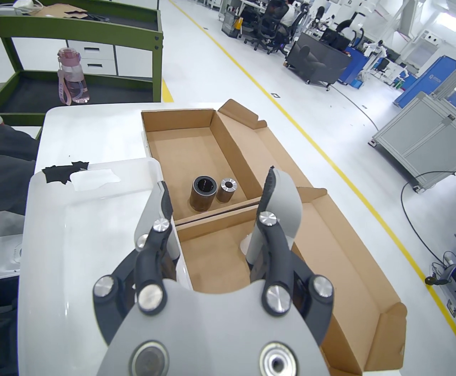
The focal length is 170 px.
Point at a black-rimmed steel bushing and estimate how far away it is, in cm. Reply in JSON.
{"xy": [205, 186], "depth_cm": 36.9}
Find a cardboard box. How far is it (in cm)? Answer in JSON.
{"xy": [192, 142], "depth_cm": 50.4}
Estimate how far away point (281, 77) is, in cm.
285.1
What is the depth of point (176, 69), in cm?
202.5
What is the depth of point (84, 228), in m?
0.32
